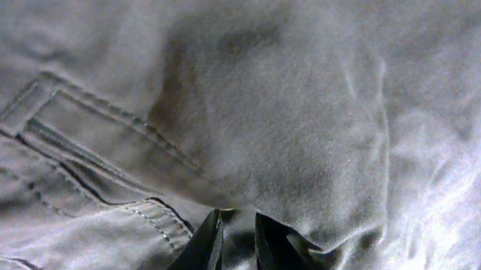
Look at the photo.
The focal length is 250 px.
Operator: How far in the gripper's pointing direction does the grey garment located at [286, 109] lie beyond the fingertips? Use cm.
Robot: 2 centimeters
Operator: Does the robot need to move its hand up or down, as its camera sees things, to point at the grey garment located at [286, 109]?
Options: up | down
Robot: up
Operator: Checking alignment with the grey garment located at [286, 109]: does the arm go left or right?
Options: right | left
Robot: right
